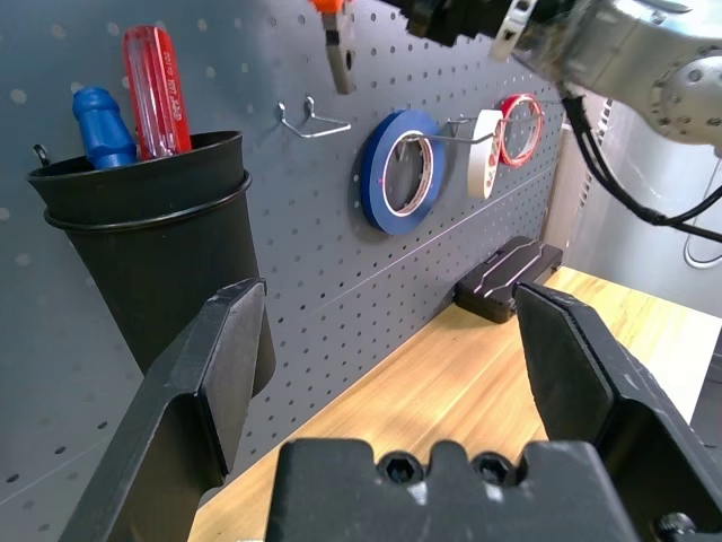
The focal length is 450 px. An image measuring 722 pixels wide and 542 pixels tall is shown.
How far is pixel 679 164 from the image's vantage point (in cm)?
83.6

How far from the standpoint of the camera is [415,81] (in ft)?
1.340

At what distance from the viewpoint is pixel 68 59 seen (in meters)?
0.208

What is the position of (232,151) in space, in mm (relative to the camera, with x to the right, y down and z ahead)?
(-49, -46, 174)

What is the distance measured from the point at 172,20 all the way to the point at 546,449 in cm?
26.7

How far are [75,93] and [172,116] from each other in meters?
0.053

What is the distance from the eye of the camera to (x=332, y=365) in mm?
452

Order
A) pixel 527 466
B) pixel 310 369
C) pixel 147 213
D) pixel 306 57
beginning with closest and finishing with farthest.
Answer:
pixel 527 466, pixel 147 213, pixel 306 57, pixel 310 369

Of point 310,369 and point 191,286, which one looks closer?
point 191,286

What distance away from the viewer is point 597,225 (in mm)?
1007

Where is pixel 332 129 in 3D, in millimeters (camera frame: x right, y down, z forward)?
(-21, -109, 345)

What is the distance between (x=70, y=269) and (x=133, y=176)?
4.74 inches

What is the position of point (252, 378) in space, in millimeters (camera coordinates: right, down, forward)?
(-27, 27, 112)

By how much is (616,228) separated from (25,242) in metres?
1.025

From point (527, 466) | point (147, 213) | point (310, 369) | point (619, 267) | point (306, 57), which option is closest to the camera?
point (527, 466)

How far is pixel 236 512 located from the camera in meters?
0.369

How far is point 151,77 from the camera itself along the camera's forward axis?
20.7 centimetres

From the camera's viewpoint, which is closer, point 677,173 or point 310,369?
point 310,369

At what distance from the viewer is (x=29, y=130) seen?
0.206m

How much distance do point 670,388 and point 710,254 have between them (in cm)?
55.6

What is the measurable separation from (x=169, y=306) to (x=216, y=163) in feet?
0.198

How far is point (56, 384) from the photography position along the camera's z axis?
0.253 meters

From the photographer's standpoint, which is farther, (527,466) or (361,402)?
(361,402)
